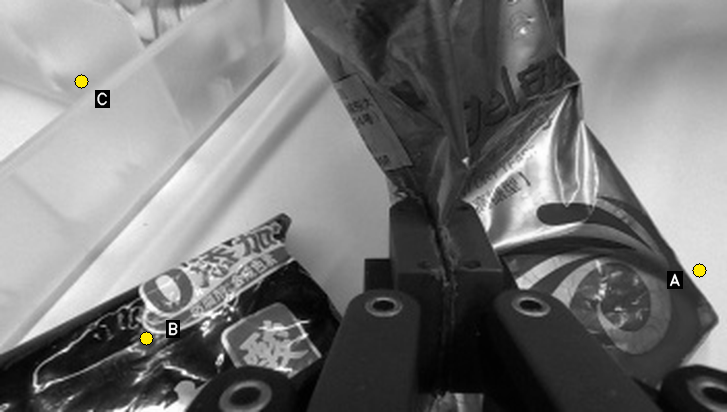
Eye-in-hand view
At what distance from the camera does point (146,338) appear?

10.4 cm

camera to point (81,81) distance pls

17.3 cm

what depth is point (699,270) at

15.2 cm

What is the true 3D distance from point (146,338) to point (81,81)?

11.7 cm

